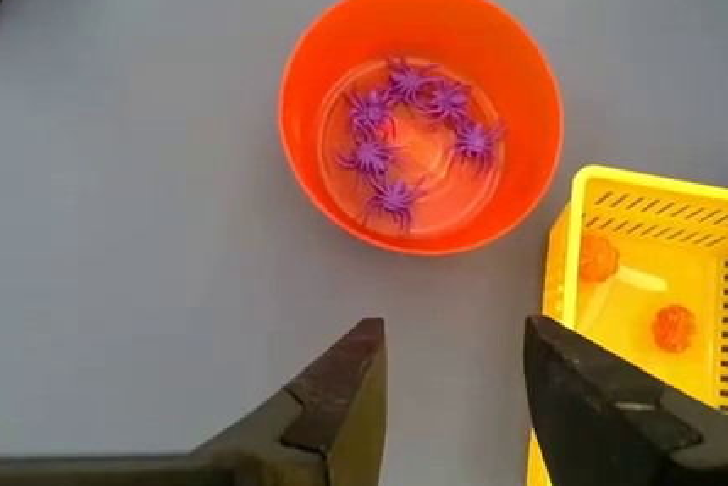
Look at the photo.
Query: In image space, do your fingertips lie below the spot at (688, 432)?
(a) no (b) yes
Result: (a) no
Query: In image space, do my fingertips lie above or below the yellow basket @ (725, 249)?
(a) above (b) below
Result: (b) below
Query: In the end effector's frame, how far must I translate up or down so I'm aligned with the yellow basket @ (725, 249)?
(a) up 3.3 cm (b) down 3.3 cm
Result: (b) down 3.3 cm
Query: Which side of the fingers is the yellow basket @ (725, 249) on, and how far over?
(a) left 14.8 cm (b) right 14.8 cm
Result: (b) right 14.8 cm
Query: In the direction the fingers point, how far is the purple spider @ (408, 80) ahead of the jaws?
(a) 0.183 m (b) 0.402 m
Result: (a) 0.183 m
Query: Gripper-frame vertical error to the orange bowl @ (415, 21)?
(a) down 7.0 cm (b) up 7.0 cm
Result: (b) up 7.0 cm
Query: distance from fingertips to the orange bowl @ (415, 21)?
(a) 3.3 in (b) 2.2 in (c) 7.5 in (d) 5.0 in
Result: (c) 7.5 in
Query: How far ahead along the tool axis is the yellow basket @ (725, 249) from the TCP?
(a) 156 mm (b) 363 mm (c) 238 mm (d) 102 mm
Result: (a) 156 mm
